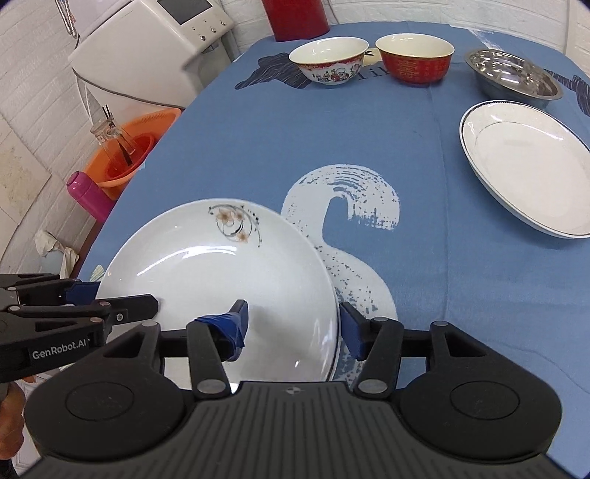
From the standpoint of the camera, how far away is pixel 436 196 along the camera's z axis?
21.0 cm

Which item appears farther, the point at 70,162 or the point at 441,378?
the point at 70,162

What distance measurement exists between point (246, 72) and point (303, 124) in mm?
276

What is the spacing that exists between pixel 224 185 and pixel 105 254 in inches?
7.29

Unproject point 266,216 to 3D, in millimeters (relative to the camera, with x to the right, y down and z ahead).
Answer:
(-16, -13, 158)

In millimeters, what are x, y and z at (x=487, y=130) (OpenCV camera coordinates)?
(199, -113, 215)

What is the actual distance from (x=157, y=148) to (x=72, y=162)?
0.61 meters

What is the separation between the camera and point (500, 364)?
54 mm

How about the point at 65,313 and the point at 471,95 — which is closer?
the point at 65,313

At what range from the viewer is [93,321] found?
110mm

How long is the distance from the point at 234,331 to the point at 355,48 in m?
0.41

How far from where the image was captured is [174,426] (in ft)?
0.14

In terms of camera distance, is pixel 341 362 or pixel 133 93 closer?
pixel 341 362

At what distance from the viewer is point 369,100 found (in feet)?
1.01

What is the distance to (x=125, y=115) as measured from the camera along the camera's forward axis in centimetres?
69.8

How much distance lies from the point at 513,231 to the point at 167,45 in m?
0.72

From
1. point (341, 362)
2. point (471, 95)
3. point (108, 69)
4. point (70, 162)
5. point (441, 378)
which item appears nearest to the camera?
point (441, 378)

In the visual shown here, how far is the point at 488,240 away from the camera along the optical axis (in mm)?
176

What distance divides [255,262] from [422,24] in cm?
69.9

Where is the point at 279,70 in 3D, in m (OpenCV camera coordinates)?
(-0.027, -0.304, 0.429)

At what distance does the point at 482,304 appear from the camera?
0.508 ft

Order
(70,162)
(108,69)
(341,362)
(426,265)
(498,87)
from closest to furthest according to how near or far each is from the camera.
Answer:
(341,362), (426,265), (498,87), (108,69), (70,162)

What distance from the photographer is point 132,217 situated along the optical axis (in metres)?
0.31
